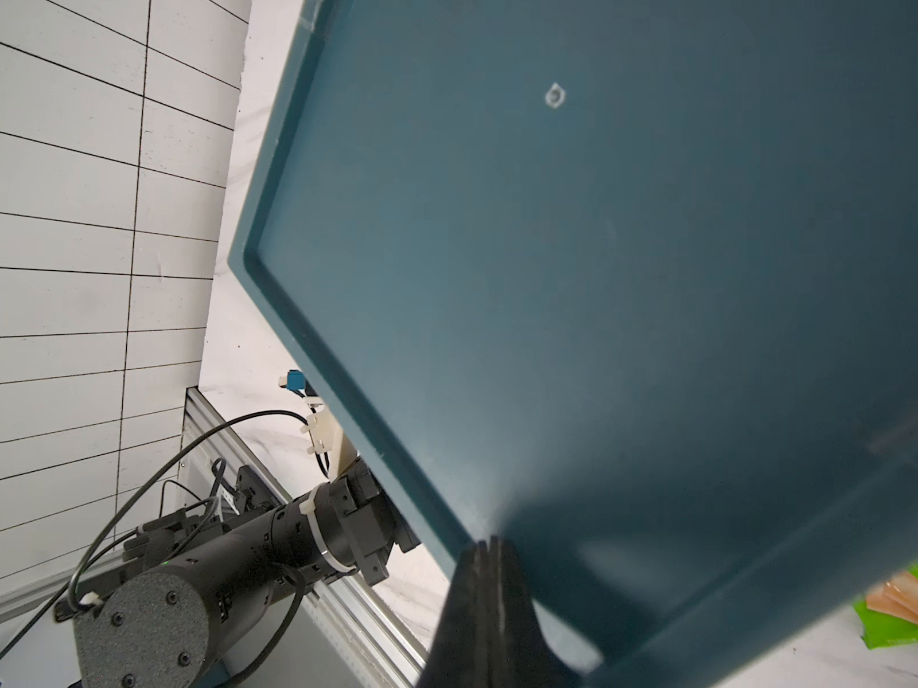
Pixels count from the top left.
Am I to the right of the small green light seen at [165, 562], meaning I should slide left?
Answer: Yes.
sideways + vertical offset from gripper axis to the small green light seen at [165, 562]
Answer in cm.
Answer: Left 14.7 centimeters, then down 7.2 centimeters.
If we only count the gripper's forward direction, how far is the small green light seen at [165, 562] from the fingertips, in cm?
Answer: Approx. 5.0 centimeters.
